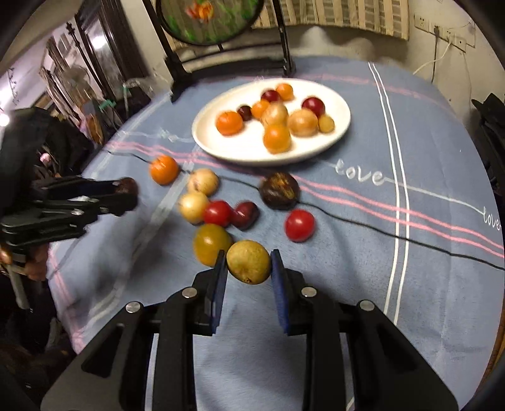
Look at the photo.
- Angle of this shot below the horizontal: 55°
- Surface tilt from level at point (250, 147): 2°
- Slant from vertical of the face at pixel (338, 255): 90°
